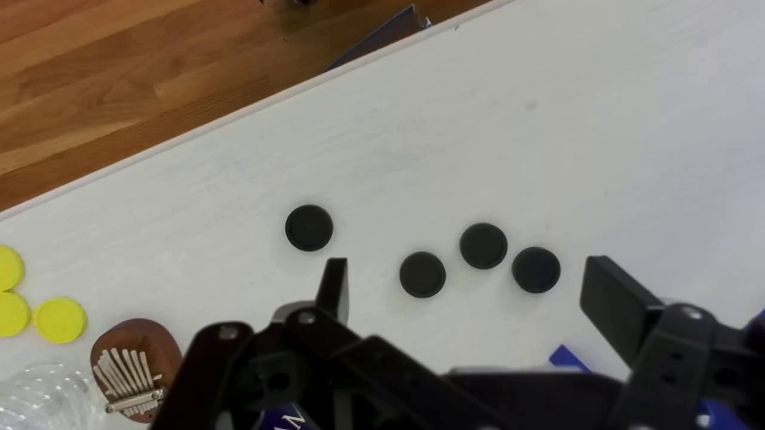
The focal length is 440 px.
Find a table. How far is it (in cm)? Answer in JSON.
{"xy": [388, 144], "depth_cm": 28.5}
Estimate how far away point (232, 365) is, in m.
0.096
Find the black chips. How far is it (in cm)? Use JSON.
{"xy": [483, 245], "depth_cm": 28.9}
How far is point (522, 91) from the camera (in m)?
0.280
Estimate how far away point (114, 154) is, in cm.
94.4
